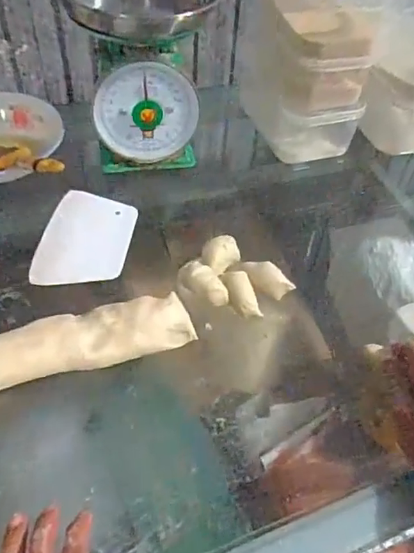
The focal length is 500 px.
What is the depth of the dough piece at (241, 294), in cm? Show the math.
Edge pixels: (231, 271), (249, 317)
Actual size ≈ 5.4 cm
Apparent size = √((249 − 231)² + (317 − 271)²) = 49 px
Distance = focal length × actual size ÷ apparent size = 500 × 5.4 ÷ 49 = 55.1 cm
